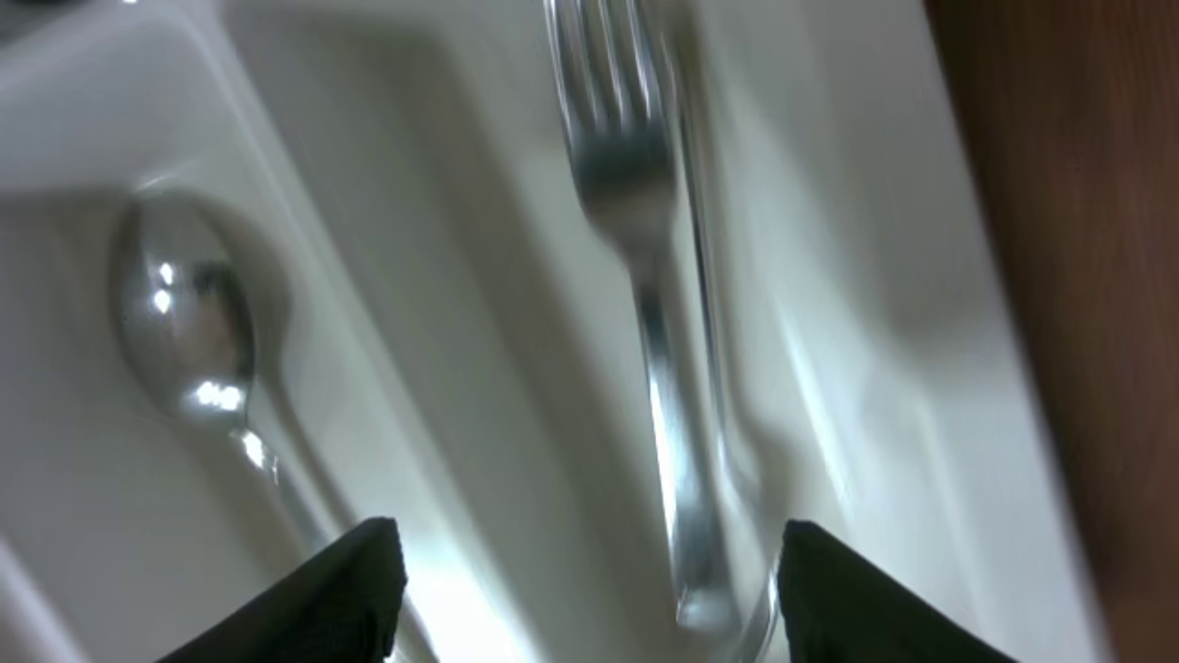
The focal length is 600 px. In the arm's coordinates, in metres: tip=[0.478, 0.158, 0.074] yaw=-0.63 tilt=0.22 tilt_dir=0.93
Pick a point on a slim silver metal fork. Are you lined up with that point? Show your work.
Slim silver metal fork: pixel (599, 37)
Where the gripper would land: (584, 399)
Offset right in the image ≈ 0.003 m
Offset up in the image ≈ 0.093 m
Image right, in the arm's axes = (cos(yaw), sin(yaw)) = (cos(-0.63), sin(-0.63)) = (0.808, -0.589)
Image up, in the arm's axes = (-sin(yaw), cos(yaw)) = (0.589, 0.808)
Move = offset right × image right + offset up × image up = 0.003 × (0.808, -0.589) + 0.093 × (0.589, 0.808) = (0.057, 0.073) m
Target = tip + move = (0.478, 0.158) + (0.057, 0.073) = (0.535, 0.231) m
Distance to move = √(0.057² + 0.073²) = 0.093 m
Lined up (within 0.02 m)? 0.093 ≥ 0.02, so no
